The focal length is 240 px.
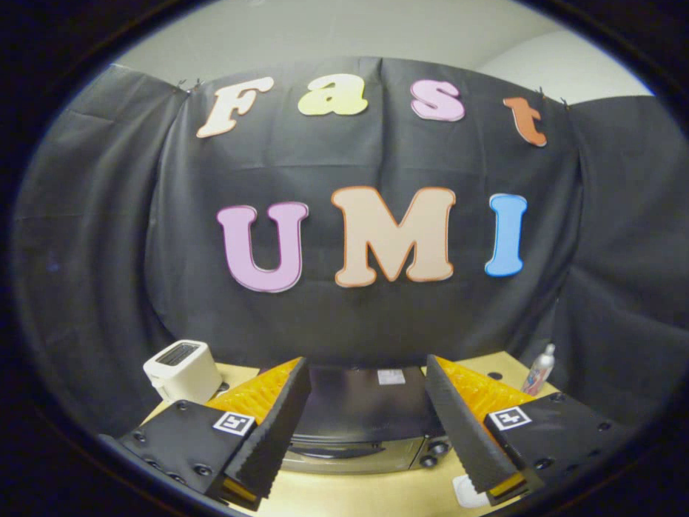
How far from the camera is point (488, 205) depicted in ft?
2.130

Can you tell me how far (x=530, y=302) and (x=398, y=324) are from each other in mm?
511

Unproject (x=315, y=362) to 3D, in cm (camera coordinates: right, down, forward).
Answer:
(-10.3, 38.8, 72.5)

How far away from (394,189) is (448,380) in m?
0.635

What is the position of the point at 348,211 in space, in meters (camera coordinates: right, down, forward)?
(0.008, -0.149, 0.658)

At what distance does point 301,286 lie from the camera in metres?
0.697

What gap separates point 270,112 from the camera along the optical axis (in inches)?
25.82

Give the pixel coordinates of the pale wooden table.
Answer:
(365, 498)

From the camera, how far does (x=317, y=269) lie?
689mm

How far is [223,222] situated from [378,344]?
2.140 ft

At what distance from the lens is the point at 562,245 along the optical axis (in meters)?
0.653

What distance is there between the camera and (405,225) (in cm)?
65.7

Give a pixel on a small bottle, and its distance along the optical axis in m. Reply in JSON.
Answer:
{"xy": [539, 369], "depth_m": 0.393}

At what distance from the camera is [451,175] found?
644 mm

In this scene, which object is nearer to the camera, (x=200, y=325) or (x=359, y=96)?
(x=359, y=96)

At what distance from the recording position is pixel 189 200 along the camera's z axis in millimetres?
693

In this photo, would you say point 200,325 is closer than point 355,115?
No

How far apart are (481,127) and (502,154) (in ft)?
0.429

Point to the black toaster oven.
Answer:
[365,416]

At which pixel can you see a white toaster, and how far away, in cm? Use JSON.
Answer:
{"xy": [182, 370], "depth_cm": 39.4}
